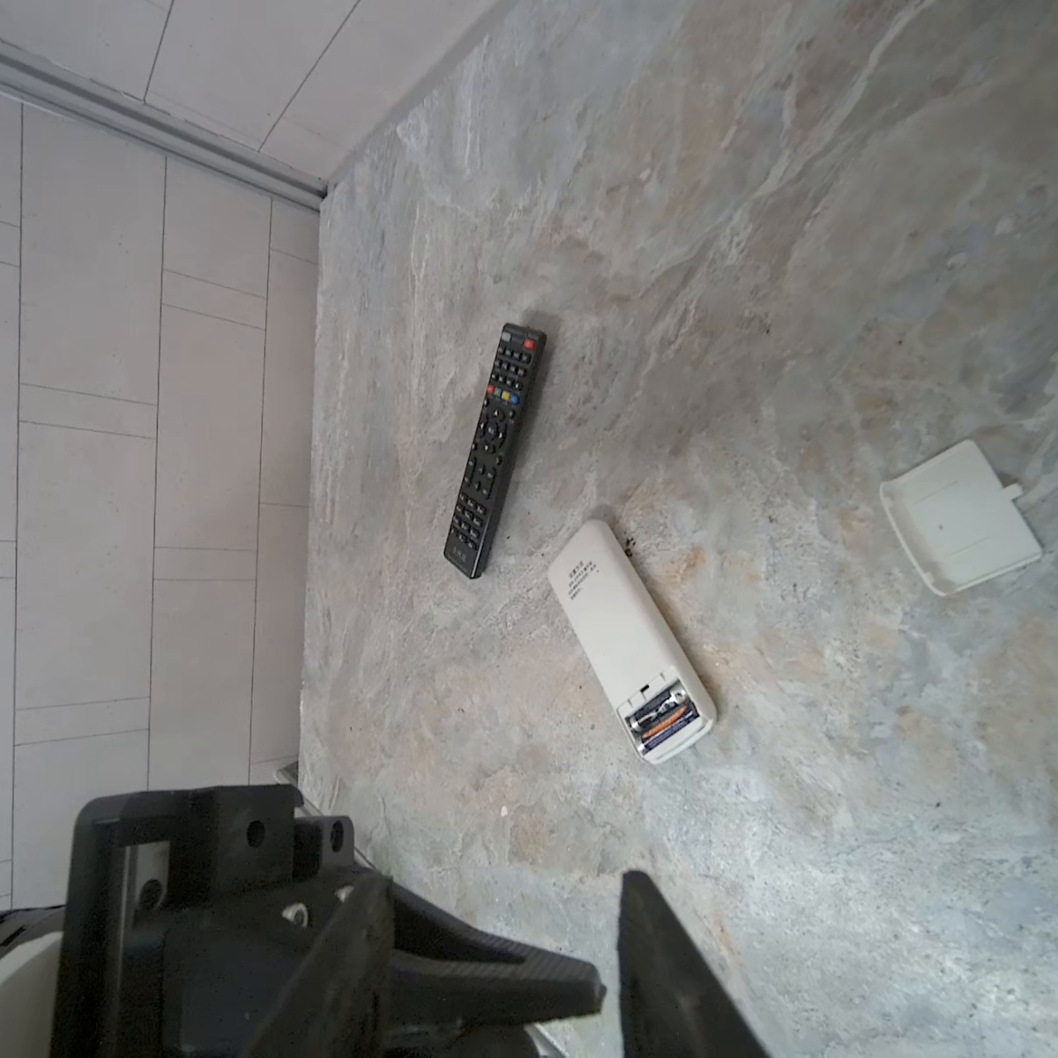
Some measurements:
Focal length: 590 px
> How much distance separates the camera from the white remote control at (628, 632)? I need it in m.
0.341 metres.
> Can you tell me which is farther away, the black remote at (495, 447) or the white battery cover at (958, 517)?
The black remote.
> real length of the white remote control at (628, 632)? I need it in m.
0.133 metres.
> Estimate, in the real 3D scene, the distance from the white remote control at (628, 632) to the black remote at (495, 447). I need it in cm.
17.0 centimetres.
